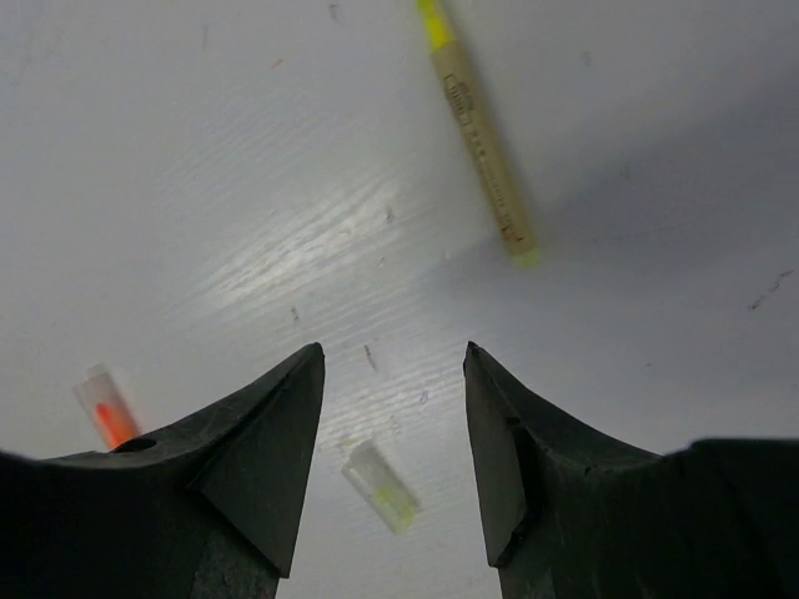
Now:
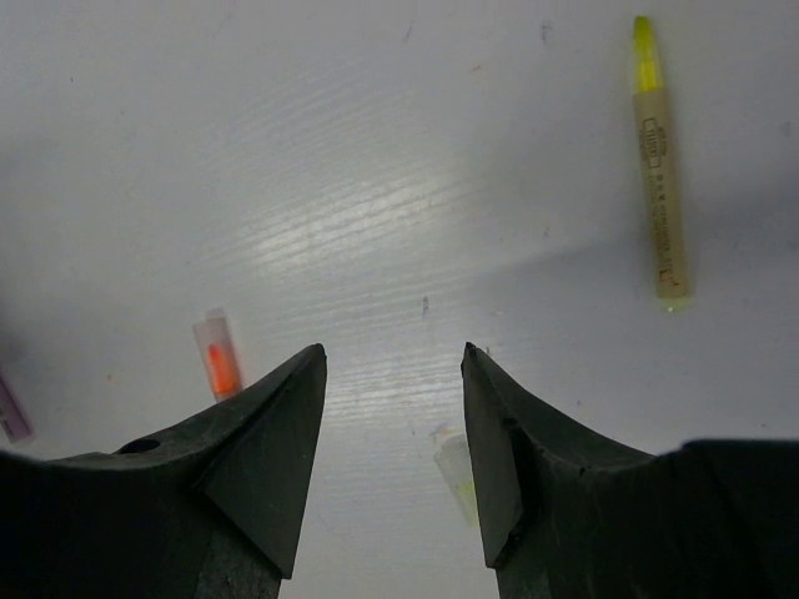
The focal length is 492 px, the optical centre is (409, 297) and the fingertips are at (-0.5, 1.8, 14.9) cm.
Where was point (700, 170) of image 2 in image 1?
[517, 121]
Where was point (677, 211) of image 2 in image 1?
[503, 166]
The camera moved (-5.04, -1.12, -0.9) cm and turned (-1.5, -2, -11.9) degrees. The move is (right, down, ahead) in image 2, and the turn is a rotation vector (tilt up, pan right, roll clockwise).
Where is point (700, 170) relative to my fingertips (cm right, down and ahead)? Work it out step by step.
In image 1: (517, 121)
Lens distortion: small
Without the rotation = (517, 121) rotated by (1.5, 2, 11.9) degrees = (572, 133)
Disparity in x = 572 - 700 = -128 px
Pixels from centre = 572 - 409 = 163 px
Depth = (focal length * move right - pixels from centre * move ahead) / disparity = (492 * (-5.04) - 163 * (-0.9)) / (-128) = (-2479.68 - (-146.7)) / (-128) = -2332.98 / (-128) = 18.2 cm
Right of the camera = (x - centre x) * depth / focal length = (700 - 409) * 18.2 / 492 = 10.8 cm
Down from the camera = (y - centre y) * depth / focal length = (170 - 297) * 18.2 / 492 = -4.7 cm
Offset = (right, down, depth) - fingertips = (10.8, -4.7, 18.2) - (-0.5, 1.8, 14.9) = (11.3, -6.5, 3.3) cm
Between the fingers? no
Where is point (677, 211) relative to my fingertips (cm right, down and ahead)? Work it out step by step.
In image 1: (503, 166)
Lens distortion: small
Without the rotation = (503, 166) rotated by (1.5, 2, 11.9) degrees = (548, 175)
Disparity in x = 548 - 677 = -129 px
Pixels from centre = 548 - 409 = 139 px
Depth = (focal length * move right - pixels from centre * move ahead) / disparity = (492 * (-5.04) - 139 * (-0.9)) / (-129) = (-2479.68 - (-125.1)) / (-129) = -2354.58 / (-129) = 18.3 cm
Right of the camera = (x - centre x) * depth / focal length = (677 - 409) * 18.3 / 492 = 10.0 cm
Down from the camera = (y - centre y) * depth / focal length = (211 - 297) * 18.3 / 492 = -3.2 cm
Offset = (right, down, depth) - fingertips = (10.0, -3.2, 18.3) - (-0.5, 1.8, 14.9) = (10.5, -5.0, 3.4) cm
Between the fingers? no
